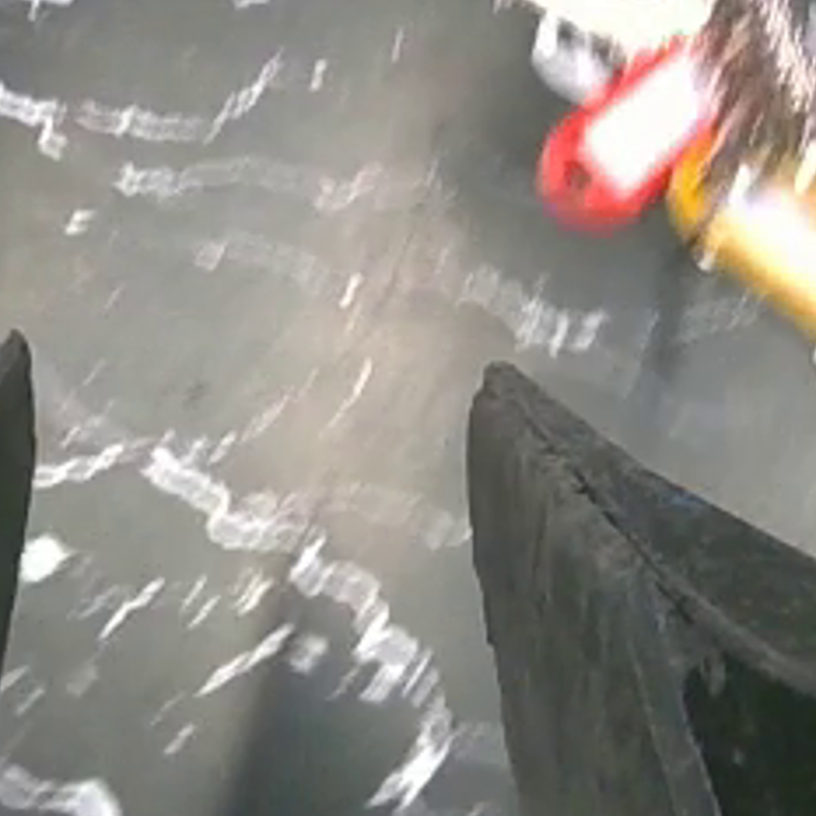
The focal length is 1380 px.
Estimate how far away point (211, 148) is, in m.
0.29
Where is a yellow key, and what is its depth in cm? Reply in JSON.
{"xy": [772, 236], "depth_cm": 26.0}
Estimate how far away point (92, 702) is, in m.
0.26
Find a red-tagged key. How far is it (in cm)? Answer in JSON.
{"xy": [614, 152], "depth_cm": 27.0}
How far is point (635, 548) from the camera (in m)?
0.09
